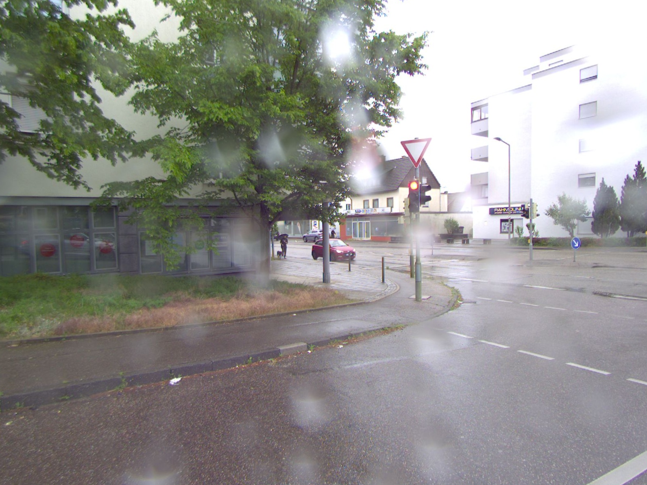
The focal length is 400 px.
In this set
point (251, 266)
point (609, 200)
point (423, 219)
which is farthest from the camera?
point (423, 219)

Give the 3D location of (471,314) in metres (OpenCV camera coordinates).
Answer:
(3.24, 1.52, 8.90)

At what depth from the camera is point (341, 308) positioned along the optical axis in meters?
8.67

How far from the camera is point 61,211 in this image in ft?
33.5

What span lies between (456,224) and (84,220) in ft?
146

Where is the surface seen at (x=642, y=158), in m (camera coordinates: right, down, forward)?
(23.57, -5.96, 30.71)

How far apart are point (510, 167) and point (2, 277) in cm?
4297

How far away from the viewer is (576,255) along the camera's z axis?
23.9m

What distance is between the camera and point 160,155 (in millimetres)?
6511

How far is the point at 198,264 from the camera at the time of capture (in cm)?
1260

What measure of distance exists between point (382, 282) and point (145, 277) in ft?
25.5

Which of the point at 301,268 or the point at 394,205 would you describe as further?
the point at 394,205

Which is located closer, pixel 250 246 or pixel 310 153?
pixel 310 153

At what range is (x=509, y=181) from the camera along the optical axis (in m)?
41.8

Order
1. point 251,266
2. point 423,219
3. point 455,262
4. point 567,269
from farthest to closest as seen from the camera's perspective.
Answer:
point 423,219 → point 455,262 → point 567,269 → point 251,266

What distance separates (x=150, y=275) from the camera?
10474 millimetres

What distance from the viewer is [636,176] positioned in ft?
98.6

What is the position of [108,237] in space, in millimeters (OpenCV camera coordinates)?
(-6087, -132, 11096)

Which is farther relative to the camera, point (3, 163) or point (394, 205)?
point (394, 205)

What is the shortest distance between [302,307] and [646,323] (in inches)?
265

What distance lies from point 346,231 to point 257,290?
48.1m

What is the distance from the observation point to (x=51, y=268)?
10124 mm

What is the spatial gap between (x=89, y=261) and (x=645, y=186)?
34.6 metres
